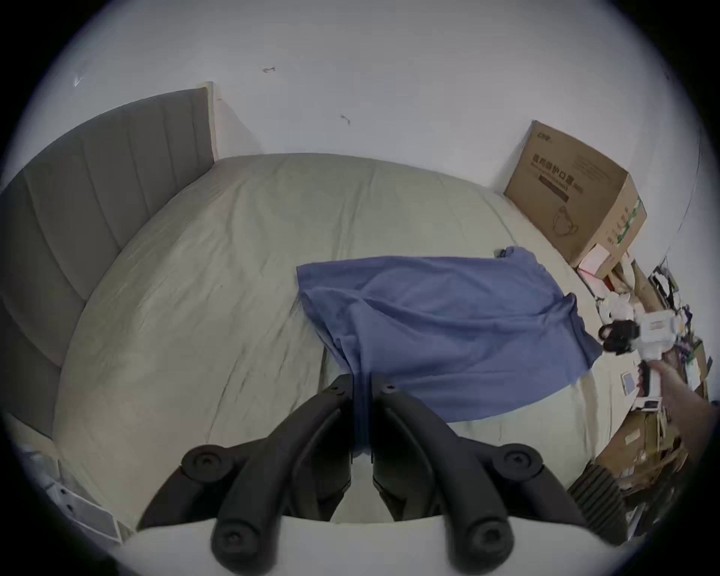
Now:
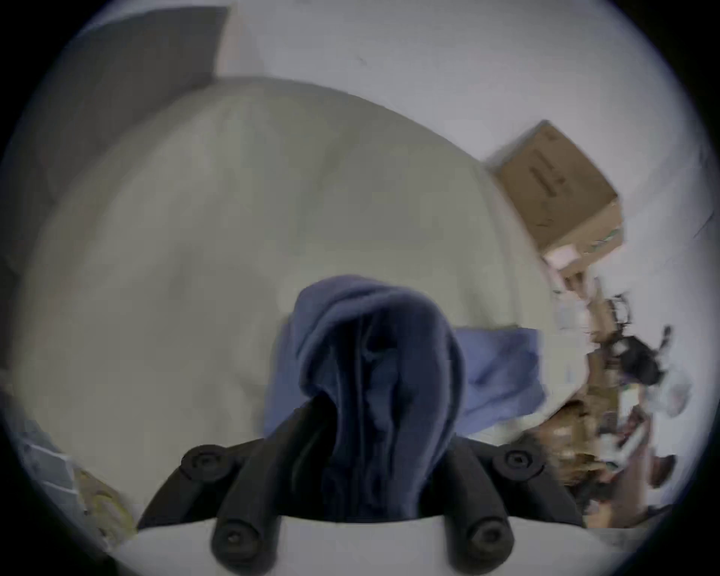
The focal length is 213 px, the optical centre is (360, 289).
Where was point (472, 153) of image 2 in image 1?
[476, 181]
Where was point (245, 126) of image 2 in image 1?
[253, 223]
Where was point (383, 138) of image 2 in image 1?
[387, 200]
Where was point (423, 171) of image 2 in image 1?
[433, 225]
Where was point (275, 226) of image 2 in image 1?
[297, 333]
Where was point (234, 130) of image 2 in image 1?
[242, 229]
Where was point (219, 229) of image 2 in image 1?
[246, 344]
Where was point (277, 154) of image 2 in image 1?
[287, 250]
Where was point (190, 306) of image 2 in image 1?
[233, 419]
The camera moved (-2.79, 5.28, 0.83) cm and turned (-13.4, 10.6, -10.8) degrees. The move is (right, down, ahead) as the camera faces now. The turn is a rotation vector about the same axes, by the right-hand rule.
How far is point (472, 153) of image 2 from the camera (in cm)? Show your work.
Match in image 1: (476, 181)
Lens distortion: too large to triangulate
Estimated depth ≈ 89.2 cm
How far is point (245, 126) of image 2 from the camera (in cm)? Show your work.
Match in image 1: (253, 223)
Lens distortion: too large to triangulate
Estimated depth ≈ 30.4 cm
